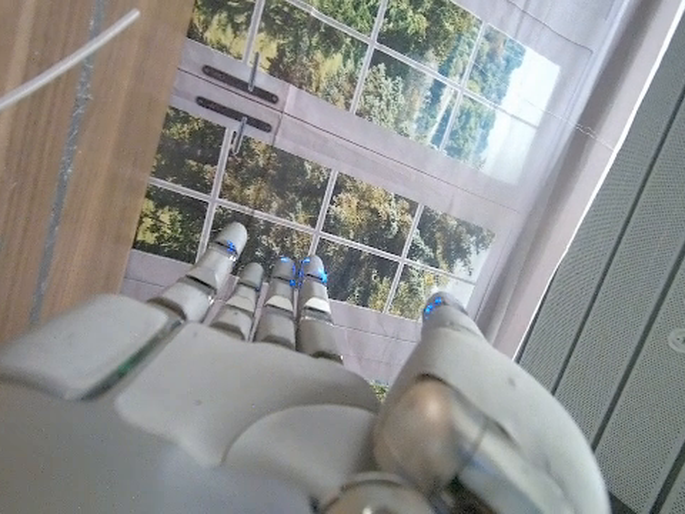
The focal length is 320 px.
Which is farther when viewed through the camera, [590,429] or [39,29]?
[590,429]

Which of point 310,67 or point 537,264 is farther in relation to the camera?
point 537,264

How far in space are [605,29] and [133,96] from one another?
881mm

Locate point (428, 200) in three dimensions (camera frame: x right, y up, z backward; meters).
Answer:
(0.175, 0.106, -0.666)

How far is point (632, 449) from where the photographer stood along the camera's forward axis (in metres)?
1.060

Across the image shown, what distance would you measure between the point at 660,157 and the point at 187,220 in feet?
5.084

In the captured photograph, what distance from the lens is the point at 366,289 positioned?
668 mm

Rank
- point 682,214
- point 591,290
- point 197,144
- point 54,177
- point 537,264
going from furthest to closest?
point 591,290
point 682,214
point 537,264
point 197,144
point 54,177

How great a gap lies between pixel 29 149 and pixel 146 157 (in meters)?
0.264

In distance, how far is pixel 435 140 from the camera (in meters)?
0.644

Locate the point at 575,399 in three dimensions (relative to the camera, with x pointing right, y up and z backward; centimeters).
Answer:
(89.0, -50.4, -124.5)

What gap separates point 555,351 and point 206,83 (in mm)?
1518

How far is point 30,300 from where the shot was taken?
0.275m

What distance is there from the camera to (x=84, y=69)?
0.263 metres

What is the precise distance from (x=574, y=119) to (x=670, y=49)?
99.0 cm

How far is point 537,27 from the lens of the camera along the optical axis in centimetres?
65.2

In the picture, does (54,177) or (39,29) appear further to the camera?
(54,177)

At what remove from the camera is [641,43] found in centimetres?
69.4

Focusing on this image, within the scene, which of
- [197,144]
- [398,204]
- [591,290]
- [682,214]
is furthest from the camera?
[591,290]

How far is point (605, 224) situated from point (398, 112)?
3.816 ft

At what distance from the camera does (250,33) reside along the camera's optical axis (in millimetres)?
522

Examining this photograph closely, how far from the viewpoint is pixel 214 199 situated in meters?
0.552

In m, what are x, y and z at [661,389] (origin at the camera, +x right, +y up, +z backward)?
(1.005, -0.388, -1.041)
